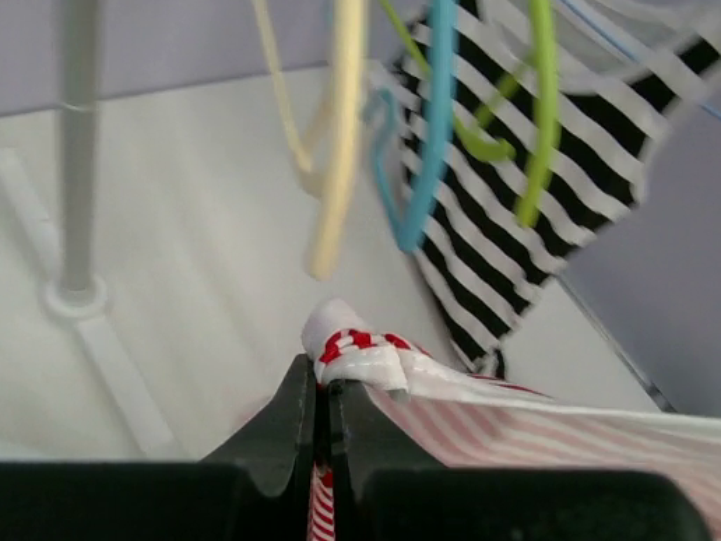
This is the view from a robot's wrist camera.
[request] Checking: how far is pixel <69, 338> from my camera right now? I need it in centimeters. Roughly is fine.
[reply] 48 cm
[request] Can you tell me whether pixel <64, 190> or pixel <703, 264> is closer to the camera?
[reply] Pixel <64, 190>
[request] Pixel <523, 213> vs pixel <542, 311>, which is nearer the lens?
[reply] Pixel <523, 213>
[request] What's the depth of pixel <514, 264> in this frame? I need it in centimeters. Roughly is fine.
[reply] 59 cm
[request] what depth is pixel <595, 313> at
I need it in centimeters. Roughly is fine.
[reply] 84 cm
[request] How distant is pixel <514, 264> from pixel <523, 213>? I need it in centimeters. Roughly is fine.
[reply] 7 cm
